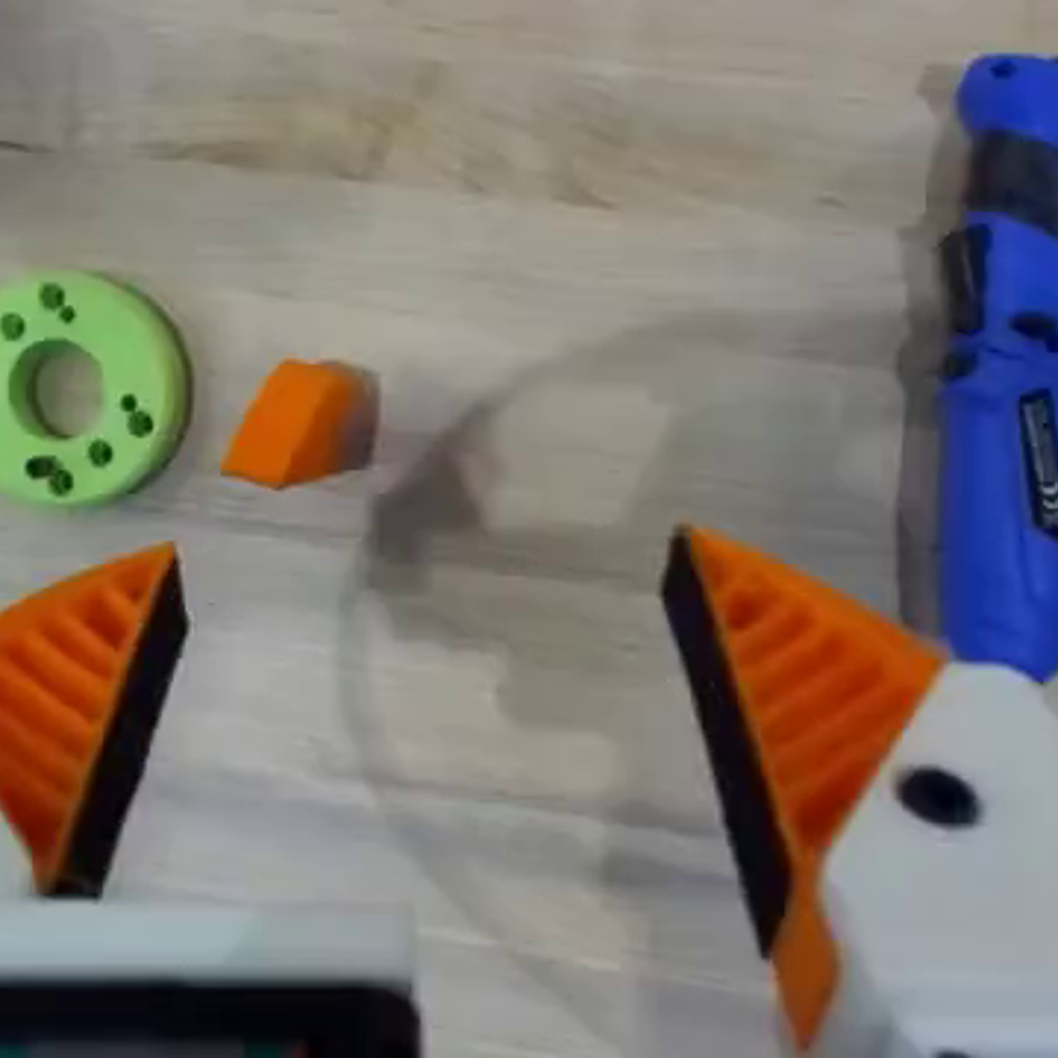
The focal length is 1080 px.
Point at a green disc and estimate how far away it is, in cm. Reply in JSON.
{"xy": [63, 310], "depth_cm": 40.0}
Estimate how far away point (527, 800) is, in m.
0.410
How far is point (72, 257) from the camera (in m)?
0.418
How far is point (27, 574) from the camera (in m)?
0.427
